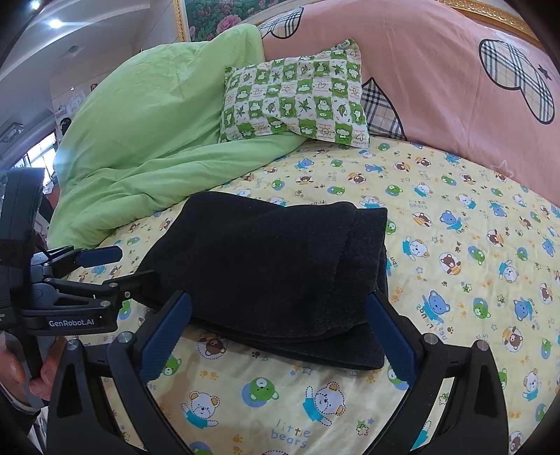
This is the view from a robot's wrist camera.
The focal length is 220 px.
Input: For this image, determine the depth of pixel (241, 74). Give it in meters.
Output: 0.40 m
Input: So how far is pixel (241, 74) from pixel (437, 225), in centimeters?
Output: 50 cm
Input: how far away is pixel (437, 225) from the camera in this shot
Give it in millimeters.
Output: 219 mm
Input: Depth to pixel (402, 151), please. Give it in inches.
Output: 13 in
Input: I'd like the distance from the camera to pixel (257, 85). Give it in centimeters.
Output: 40 cm
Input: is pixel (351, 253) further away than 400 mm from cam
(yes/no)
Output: no
